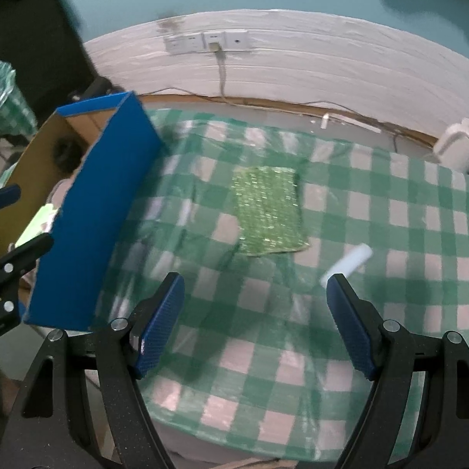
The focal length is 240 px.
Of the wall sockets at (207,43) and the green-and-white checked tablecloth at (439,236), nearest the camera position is the green-and-white checked tablecloth.
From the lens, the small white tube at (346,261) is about 25.7 centimeters away.
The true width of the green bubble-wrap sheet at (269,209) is 7.8 centimeters.
